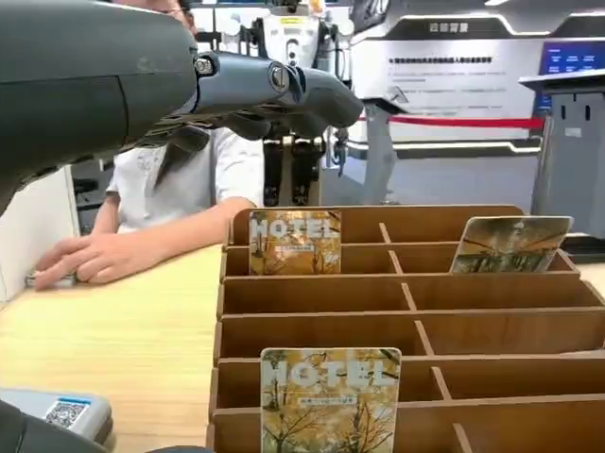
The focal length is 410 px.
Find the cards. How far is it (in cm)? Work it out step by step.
Position in the image: (295, 243)
Edge pixels: (250, 241), (340, 241)
Size in the image = 340 - 250 = 90 px
Real size ≈ 5.4 cm
Distance = focal length × real size / size in the image = 410 × 5.4 / 90 = 24.6 cm
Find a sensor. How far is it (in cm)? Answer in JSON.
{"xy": [52, 411], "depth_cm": 24.4}
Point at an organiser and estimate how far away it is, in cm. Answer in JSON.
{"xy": [417, 293], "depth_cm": 22.5}
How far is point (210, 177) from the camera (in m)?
0.823
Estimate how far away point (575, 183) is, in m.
1.322
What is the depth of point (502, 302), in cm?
22.5
